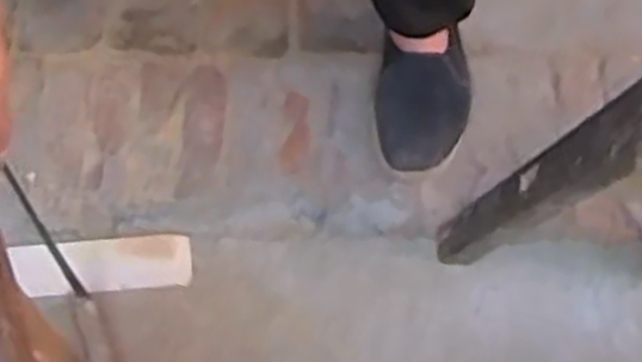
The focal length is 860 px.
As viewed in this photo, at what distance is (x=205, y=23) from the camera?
1087 mm

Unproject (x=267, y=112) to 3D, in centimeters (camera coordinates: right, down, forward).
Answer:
(-6.4, -8.2, 103.7)

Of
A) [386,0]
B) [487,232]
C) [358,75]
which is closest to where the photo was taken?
[487,232]

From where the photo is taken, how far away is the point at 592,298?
38.70 inches

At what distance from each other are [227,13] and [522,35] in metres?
0.377

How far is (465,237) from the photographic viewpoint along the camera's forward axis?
0.906 meters

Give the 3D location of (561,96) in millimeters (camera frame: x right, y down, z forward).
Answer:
(294, -105, 1079)

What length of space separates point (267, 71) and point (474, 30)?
0.866 feet

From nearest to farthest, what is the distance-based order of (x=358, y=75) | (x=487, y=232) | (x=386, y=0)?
(x=487, y=232), (x=386, y=0), (x=358, y=75)

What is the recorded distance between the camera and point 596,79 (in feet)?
3.566

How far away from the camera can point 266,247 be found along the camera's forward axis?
980 millimetres

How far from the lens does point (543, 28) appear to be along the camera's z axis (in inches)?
43.94

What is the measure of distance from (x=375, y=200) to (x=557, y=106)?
0.865 feet

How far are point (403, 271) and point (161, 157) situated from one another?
12.35 inches

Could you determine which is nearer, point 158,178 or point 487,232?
point 487,232

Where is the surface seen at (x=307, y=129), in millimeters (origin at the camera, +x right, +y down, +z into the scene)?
(-17, -61, 1025)

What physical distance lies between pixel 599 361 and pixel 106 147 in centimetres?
60.1

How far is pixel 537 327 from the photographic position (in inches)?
38.14

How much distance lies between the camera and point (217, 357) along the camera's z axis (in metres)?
0.947

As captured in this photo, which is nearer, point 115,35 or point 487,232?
point 487,232

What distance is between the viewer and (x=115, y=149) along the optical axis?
1.014m

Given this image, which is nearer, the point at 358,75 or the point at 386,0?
the point at 386,0

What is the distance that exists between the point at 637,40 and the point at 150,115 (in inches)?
24.36
